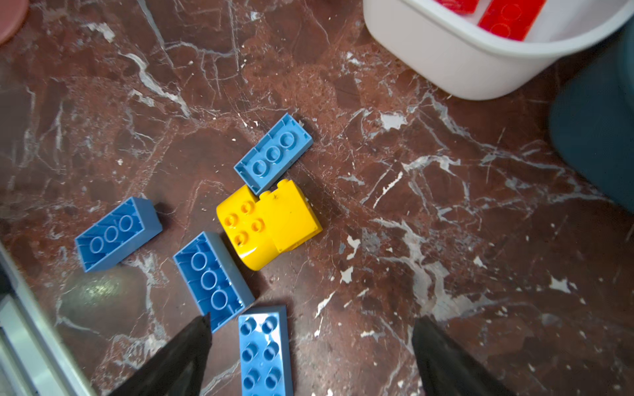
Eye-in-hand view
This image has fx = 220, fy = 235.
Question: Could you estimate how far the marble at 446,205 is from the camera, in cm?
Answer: The depth is 17.0 cm.

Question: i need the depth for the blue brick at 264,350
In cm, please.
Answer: I'd estimate 15.4 cm.

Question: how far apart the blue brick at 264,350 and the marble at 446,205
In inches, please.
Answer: Roughly 6.5 in in a straight line.

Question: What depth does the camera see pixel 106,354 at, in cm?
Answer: 19.9 cm or so.

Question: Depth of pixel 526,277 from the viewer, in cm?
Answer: It's roughly 15.4 cm from the lens.

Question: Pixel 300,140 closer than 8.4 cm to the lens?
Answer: no

